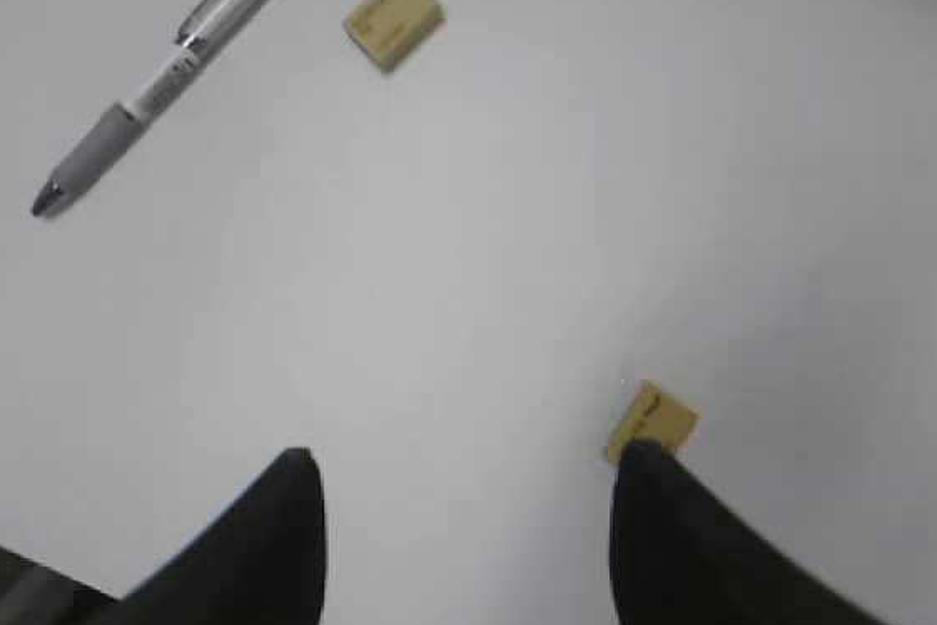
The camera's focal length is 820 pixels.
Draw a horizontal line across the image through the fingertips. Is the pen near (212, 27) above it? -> yes
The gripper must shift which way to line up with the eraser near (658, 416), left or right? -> right
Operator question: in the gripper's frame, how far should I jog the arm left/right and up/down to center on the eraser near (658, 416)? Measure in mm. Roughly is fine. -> right by 71, then down by 77
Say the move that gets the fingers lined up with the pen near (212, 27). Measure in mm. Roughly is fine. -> left by 92, then up by 49
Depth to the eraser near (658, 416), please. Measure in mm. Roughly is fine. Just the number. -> 297
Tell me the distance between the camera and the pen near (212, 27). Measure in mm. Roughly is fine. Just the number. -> 312
